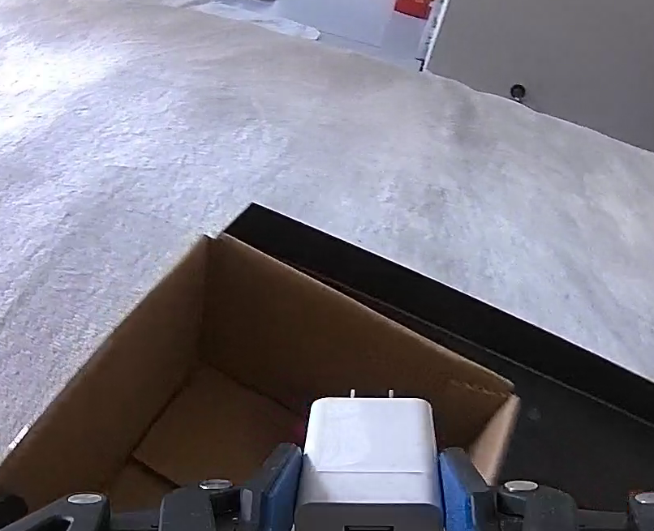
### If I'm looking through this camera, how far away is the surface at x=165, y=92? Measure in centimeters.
53.3 centimeters

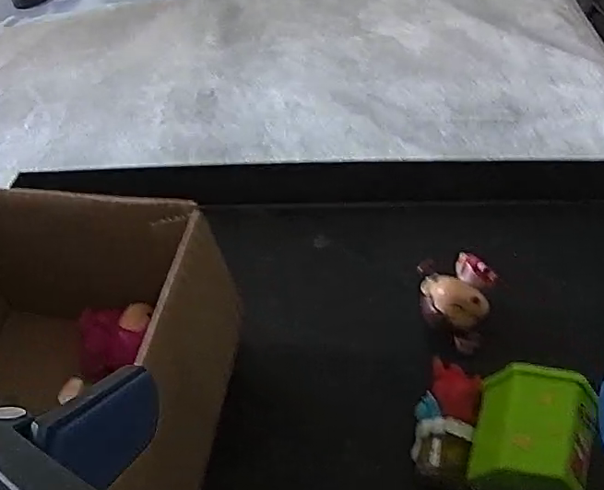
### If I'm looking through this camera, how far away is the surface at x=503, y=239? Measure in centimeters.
37.9 centimeters

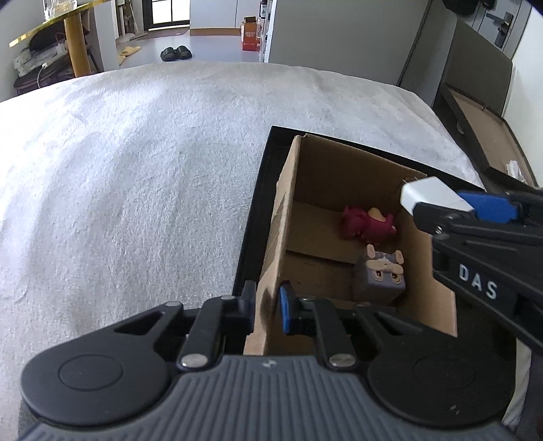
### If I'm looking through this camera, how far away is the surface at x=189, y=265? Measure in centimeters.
23.7 centimeters

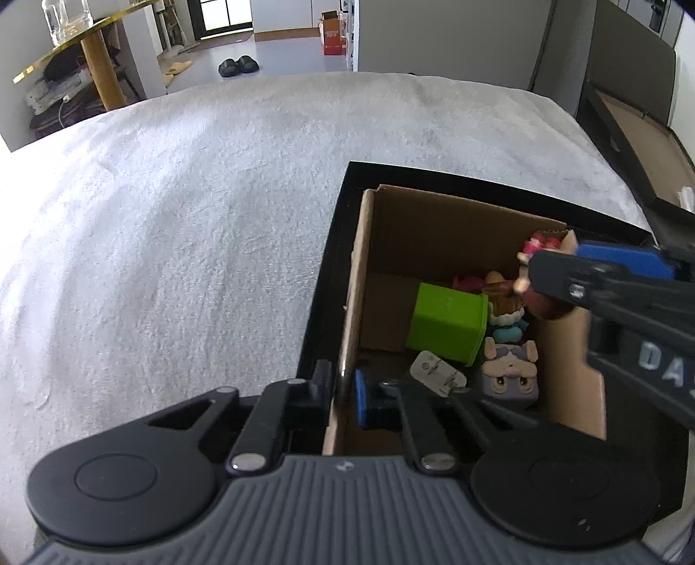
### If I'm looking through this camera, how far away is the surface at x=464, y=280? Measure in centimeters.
23.1 centimeters

